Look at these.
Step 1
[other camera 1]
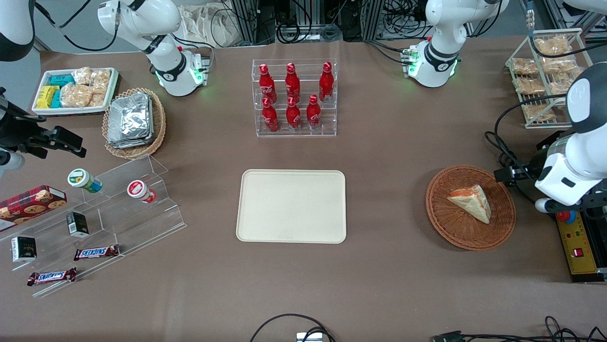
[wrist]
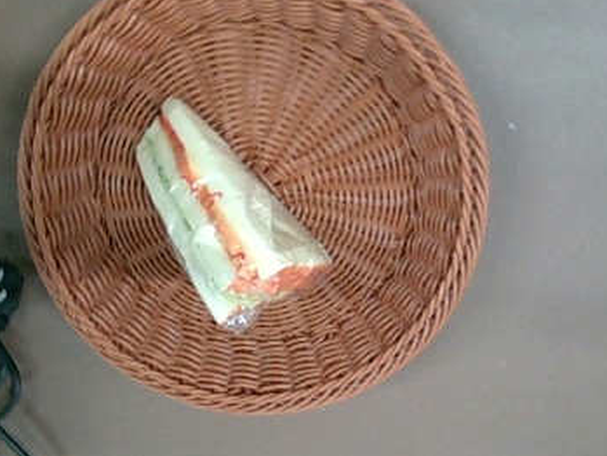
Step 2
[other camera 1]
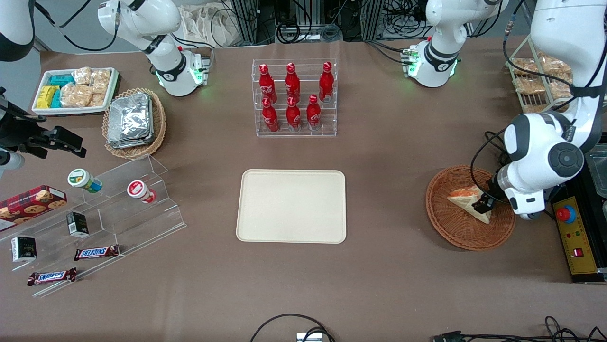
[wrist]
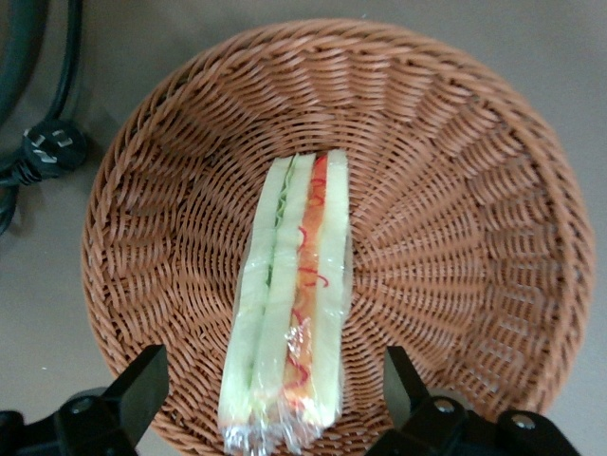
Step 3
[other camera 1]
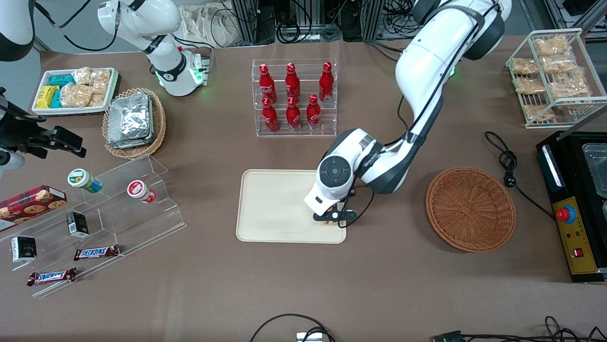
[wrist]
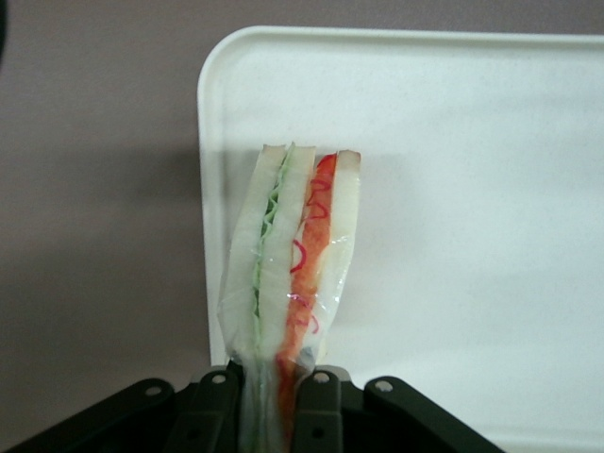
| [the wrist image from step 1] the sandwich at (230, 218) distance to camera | 373 mm |
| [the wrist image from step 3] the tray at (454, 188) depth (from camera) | 212 mm |
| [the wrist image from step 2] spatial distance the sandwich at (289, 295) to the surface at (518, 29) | 217 mm |
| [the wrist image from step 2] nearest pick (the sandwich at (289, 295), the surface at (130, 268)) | the sandwich at (289, 295) |
